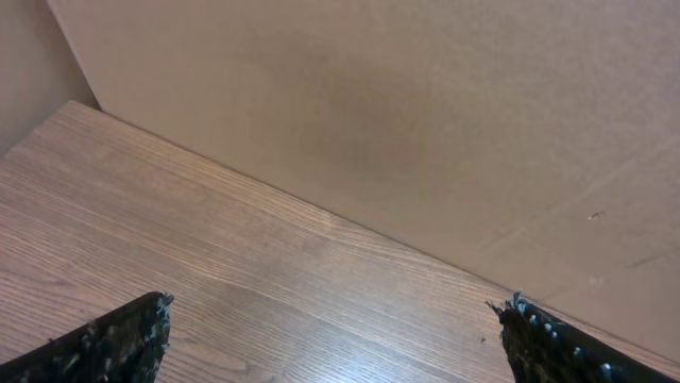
If I wanted my jaws lined up with the plain brown board located at (465, 121), how far would I slide sideways?
Right 0.127 m
Please tell me the depth of the plain brown board located at (465, 121) as seen from the camera.
0.353 m
